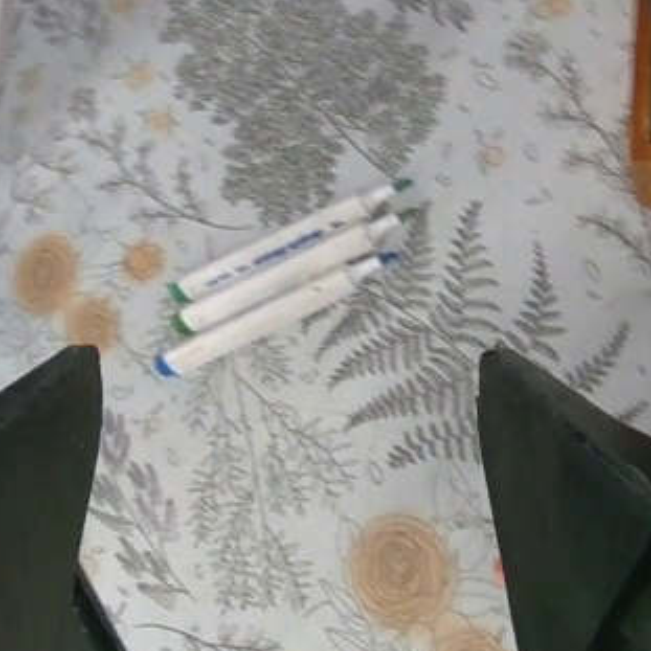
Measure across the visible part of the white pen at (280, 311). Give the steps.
Real size: about 11.0 cm
Edges: (157, 370), (396, 258)
Size in pixels = sqrt((396 - 157)^2 + (370 - 258)^2) = 264 px
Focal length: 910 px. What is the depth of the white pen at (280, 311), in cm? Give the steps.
Depth = focal length * real size / size in pixels = 910 * 11.0 / 264 = 37.9 cm
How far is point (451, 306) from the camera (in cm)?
34.4
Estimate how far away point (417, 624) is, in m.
0.321
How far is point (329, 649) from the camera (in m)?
0.332
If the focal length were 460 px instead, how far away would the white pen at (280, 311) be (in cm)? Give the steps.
Depth = focal length * real size / size in pixels = 460 * 11.0 / 264 = 19.2 cm
